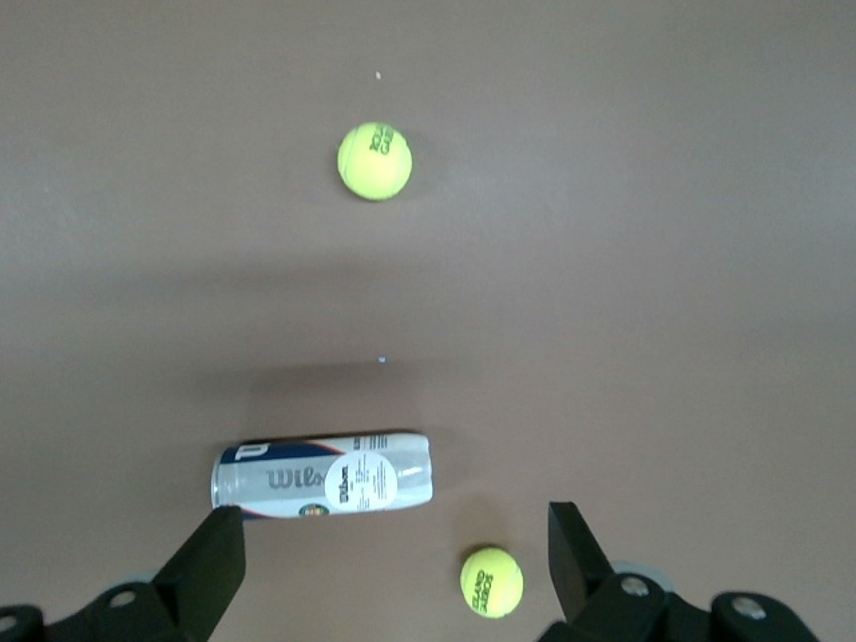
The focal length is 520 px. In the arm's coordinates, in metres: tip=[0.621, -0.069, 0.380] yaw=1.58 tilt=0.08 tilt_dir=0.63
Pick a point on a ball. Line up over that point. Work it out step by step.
Ball: pixel (376, 161)
Where the gripper would land: (400, 314)
Offset right in the picture: about -0.019 m
Offset up in the picture: about 0.148 m
Picture right, in the arm's axes = (cos(yaw), sin(yaw)) = (cos(1.58), sin(1.58)) = (-0.009, 1.000)
Picture up, in the arm's axes = (-sin(yaw), cos(yaw)) = (-1.000, -0.009)
Move = offset right * picture right + offset up * picture up = -0.019 * (-0.009, 1.000) + 0.148 * (-1.000, -0.009) = (-0.148, -0.020) m
New position = tip + move = (0.621, -0.069) + (-0.148, -0.020) = (0.473, -0.089) m
Length of the move = sqrt((-0.148)^2 + (-0.020)^2) = 0.149 m
Lined up to begin with (within 0.02 m)? 0.149 >= 0.02, so no
